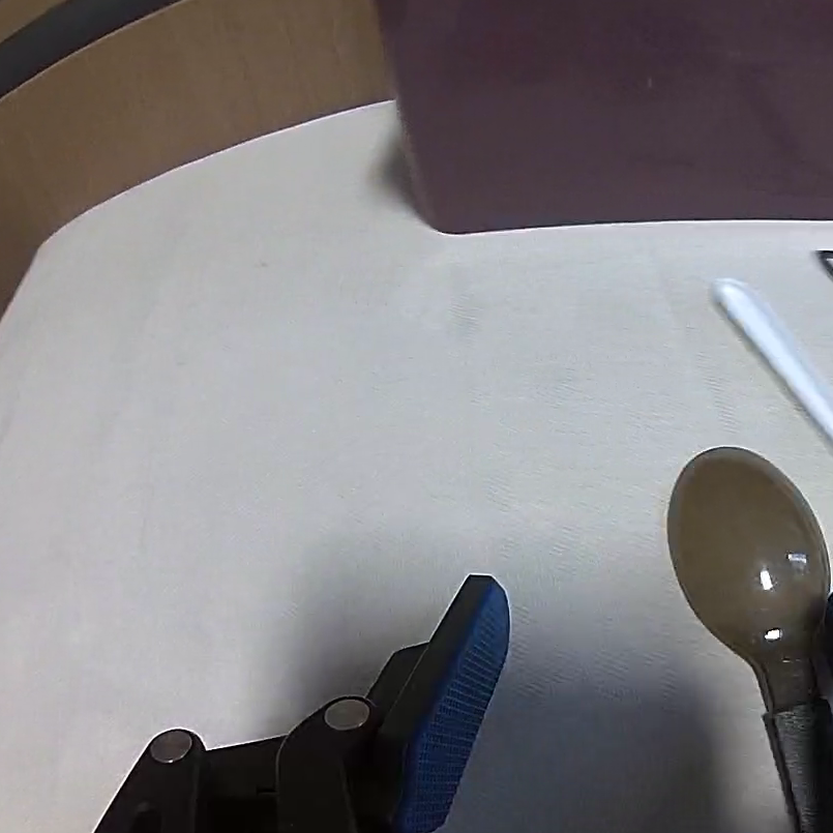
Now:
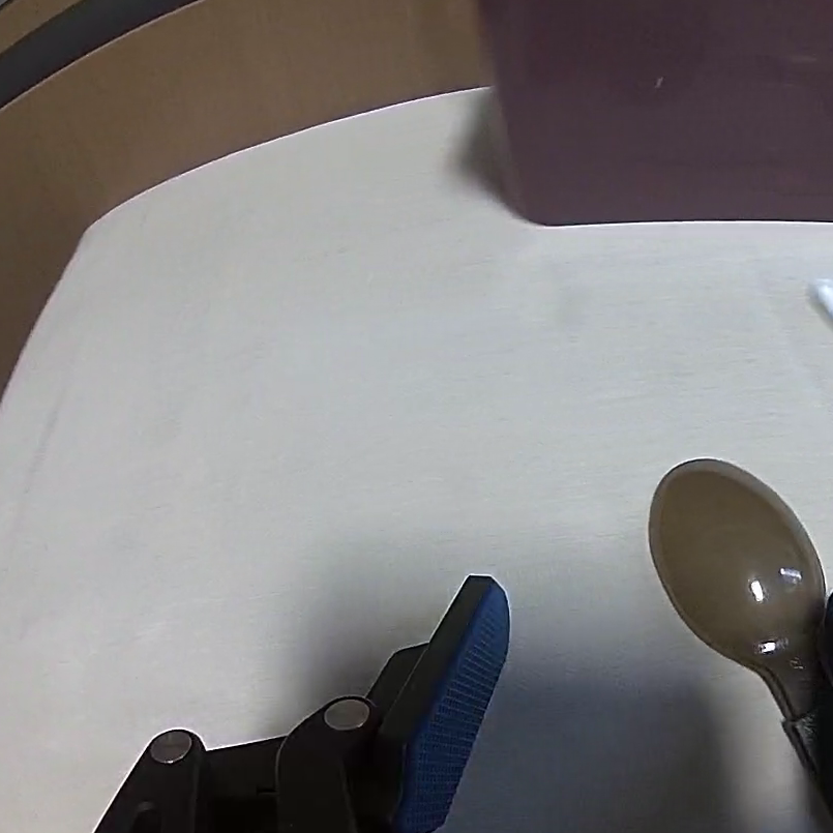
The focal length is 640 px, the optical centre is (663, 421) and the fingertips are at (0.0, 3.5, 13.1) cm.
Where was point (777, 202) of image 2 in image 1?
[686, 201]
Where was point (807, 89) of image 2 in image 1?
[722, 86]
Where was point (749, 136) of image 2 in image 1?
[652, 136]
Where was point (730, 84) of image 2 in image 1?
[630, 84]
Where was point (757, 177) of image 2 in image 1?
[663, 177]
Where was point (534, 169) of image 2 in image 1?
[440, 178]
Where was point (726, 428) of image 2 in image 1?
[614, 433]
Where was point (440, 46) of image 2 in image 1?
[370, 56]
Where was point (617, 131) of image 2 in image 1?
[517, 138]
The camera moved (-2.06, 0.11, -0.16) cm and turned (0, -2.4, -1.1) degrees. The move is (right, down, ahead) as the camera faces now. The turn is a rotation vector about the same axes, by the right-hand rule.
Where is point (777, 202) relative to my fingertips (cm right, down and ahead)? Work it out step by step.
In image 1: (686, 201)
Lens distortion: too large to triangulate
Depth ≈ 19.9 cm
Right of the camera ≈ 3.7 cm
Down from the camera ≈ -7.2 cm
Offset = (right, down, depth) − fingertips = (3.7, -7.2, 19.9) − (0.0, 3.5, 13.1) = (3.7, -10.7, 6.8) cm
Would the fingertips close on that exact spot? no
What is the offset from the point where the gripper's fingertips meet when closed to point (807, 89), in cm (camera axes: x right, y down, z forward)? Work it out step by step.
In image 1: (722, 86)
Lens distortion: too large to triangulate
Depth ≈ 16.5 cm
Right of the camera ≈ 4.2 cm
Down from the camera ≈ -9.7 cm
Offset = (right, down, depth) − fingertips = (4.2, -9.7, 16.5) − (0.0, 3.5, 13.1) = (4.2, -13.2, 3.4) cm
Would the fingertips close on that exact spot? no
